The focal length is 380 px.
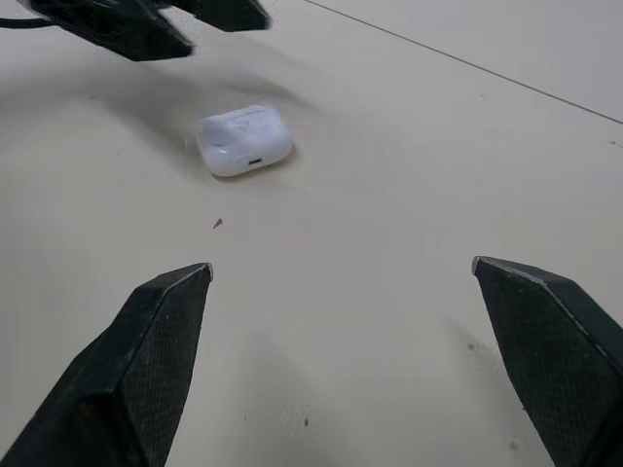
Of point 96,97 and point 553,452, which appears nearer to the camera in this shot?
point 553,452

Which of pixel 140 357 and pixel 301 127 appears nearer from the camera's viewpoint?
pixel 140 357

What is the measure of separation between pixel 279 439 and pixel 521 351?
0.251ft

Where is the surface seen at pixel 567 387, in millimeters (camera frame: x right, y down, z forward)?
(45, 27, 66)

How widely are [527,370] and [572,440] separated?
15 mm

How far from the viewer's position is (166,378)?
0.071 m

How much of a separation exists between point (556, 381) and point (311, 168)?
172mm

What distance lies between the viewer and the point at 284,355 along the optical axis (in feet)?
0.444

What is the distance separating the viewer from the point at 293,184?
0.214 metres

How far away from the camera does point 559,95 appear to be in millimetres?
249

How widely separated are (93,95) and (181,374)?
0.951 feet

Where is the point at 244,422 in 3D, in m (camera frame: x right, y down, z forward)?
(-0.021, 0.059, 0.118)

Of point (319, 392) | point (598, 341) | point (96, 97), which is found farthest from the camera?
point (96, 97)

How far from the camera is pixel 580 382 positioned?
62 millimetres

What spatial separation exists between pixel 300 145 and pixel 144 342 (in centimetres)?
18.8

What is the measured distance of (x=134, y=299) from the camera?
73 mm

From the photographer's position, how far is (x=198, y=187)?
0.715 ft

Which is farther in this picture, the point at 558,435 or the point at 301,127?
the point at 301,127

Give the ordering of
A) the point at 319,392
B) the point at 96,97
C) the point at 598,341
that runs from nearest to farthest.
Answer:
the point at 598,341, the point at 319,392, the point at 96,97

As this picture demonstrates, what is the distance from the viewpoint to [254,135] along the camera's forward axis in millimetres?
215

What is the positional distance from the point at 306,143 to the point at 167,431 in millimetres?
192

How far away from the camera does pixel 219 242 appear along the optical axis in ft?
0.624

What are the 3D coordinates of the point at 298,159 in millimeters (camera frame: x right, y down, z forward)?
(-9, -45, 227)
